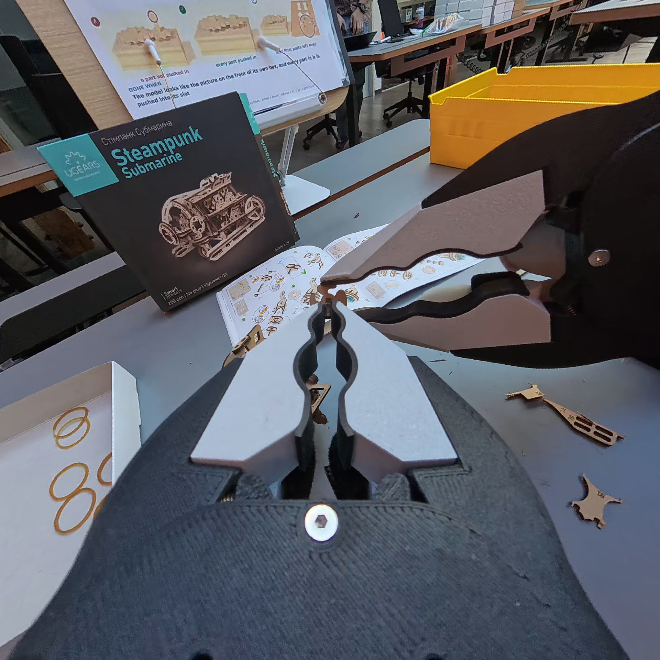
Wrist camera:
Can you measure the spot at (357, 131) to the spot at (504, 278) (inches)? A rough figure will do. 106
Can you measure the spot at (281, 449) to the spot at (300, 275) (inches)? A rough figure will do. 11
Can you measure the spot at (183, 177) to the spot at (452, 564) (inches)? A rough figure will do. 14
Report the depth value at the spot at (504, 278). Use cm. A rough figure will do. 13
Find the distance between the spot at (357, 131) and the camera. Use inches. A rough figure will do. 90
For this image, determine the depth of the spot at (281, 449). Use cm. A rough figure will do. 7
